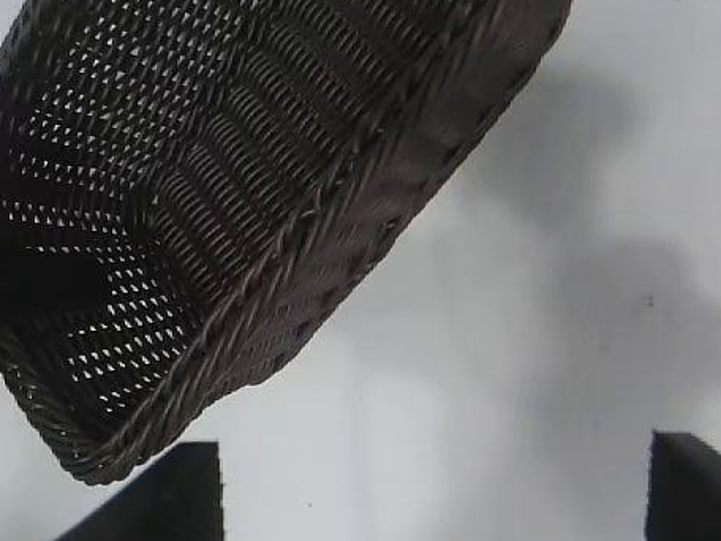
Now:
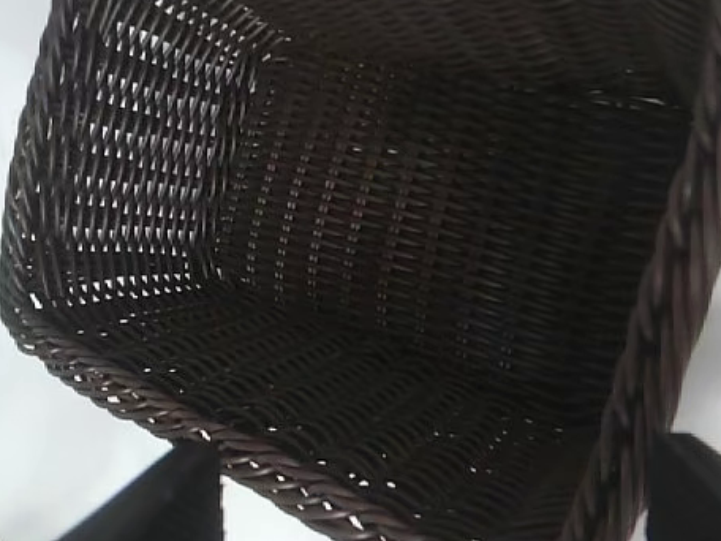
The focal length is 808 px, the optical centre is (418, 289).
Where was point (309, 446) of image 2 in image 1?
moved
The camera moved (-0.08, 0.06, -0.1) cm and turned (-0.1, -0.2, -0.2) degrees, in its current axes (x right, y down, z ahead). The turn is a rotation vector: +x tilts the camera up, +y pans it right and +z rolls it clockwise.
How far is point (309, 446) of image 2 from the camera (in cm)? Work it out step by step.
Match in image 1: it moved, so can't triangulate
Estimated depth ≈ 26.8 cm
